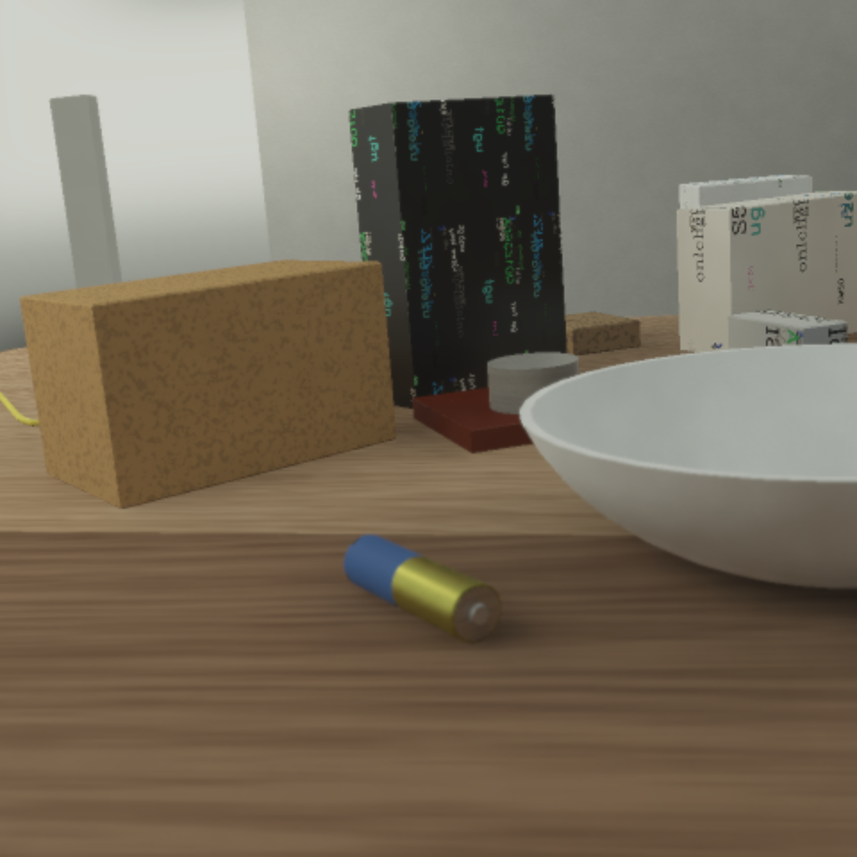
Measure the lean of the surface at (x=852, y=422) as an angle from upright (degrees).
approx. 45 degrees
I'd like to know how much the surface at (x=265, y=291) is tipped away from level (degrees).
approx. 90 degrees
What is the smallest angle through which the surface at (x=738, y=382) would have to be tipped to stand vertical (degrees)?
approx. 34 degrees
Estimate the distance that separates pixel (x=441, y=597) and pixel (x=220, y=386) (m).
approx. 0.17 m
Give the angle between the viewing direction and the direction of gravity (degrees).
approx. 77 degrees
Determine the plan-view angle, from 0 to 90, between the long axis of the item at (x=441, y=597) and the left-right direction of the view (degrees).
approx. 56 degrees
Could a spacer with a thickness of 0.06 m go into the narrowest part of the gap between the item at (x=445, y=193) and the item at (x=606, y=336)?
no
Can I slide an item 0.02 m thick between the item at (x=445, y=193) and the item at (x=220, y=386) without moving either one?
yes
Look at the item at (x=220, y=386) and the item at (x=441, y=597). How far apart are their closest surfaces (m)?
approx. 0.12 m
